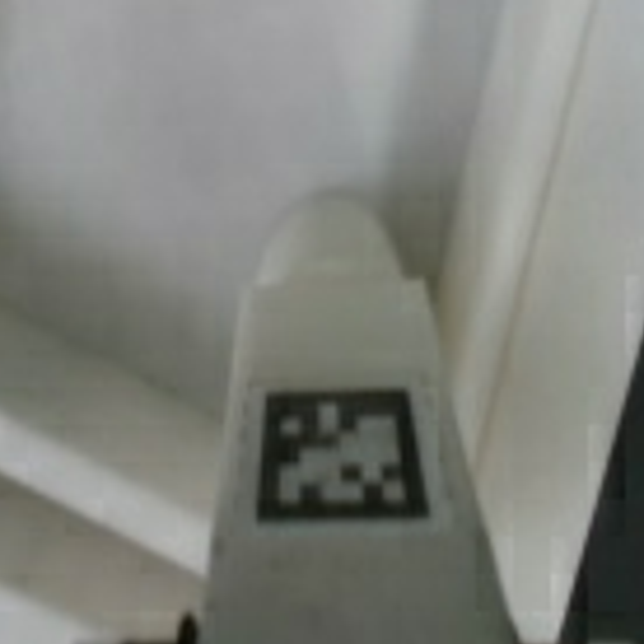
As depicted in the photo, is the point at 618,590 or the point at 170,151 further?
the point at 618,590

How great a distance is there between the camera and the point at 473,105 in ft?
0.492

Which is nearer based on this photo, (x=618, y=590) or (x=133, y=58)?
(x=133, y=58)

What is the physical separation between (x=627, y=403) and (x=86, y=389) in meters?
0.117

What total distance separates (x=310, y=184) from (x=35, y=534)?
67 mm

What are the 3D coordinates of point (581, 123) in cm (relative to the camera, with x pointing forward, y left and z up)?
(12.4, -4.3, 1.8)

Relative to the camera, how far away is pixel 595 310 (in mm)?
129

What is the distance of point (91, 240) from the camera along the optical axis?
0.155 m

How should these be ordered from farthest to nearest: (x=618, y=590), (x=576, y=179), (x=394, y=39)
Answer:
(x=618, y=590), (x=394, y=39), (x=576, y=179)

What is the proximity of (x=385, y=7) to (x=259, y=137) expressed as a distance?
0.096 feet

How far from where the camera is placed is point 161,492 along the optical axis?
0.463ft

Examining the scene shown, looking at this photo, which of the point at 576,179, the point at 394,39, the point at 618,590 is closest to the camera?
the point at 576,179

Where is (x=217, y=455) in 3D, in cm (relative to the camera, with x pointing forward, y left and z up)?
(15.6, 2.2, -1.6)

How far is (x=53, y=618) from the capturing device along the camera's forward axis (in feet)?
0.449

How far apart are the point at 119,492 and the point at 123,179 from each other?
0.123 feet

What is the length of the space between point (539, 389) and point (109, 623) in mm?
83

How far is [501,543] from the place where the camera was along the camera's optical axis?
0.455 feet

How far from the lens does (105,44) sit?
14.7 centimetres

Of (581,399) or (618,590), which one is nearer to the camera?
(581,399)

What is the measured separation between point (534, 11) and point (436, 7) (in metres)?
0.024

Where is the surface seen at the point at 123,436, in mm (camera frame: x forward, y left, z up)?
(147, 40, -13)

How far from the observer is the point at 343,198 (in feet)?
0.495

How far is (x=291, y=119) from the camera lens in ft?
0.493
